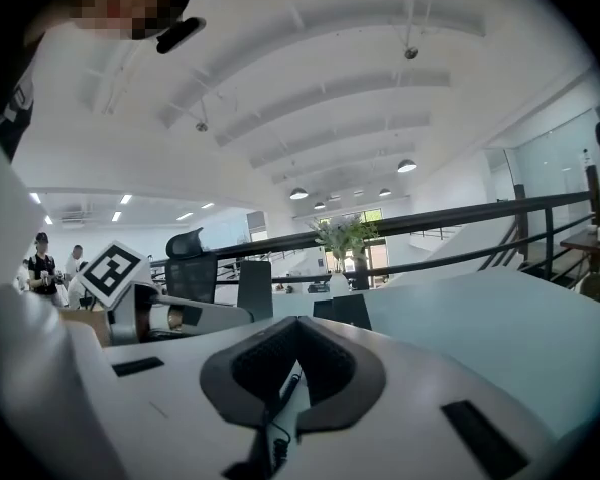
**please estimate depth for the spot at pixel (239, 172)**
456 cm

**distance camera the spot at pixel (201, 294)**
73 cm

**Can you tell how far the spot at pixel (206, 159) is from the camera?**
346 cm

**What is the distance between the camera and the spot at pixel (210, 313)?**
12 cm

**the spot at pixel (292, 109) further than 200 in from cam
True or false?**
false

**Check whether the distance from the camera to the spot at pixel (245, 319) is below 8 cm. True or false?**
false

